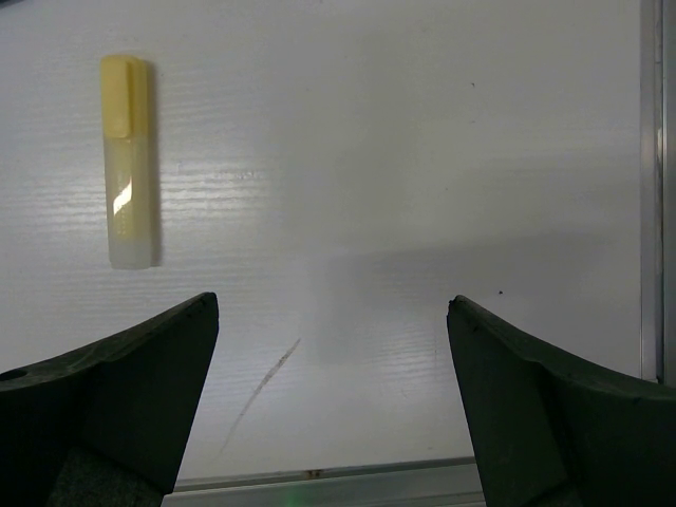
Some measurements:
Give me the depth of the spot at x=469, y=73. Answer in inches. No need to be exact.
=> approximately 9 in
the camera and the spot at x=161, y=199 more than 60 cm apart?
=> no
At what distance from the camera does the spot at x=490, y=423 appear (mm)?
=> approximately 104 mm
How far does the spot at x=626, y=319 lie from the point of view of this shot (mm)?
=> approximately 252 mm
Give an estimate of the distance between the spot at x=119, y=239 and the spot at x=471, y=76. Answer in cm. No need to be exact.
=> approximately 22 cm
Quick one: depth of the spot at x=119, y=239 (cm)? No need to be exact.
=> approximately 24 cm
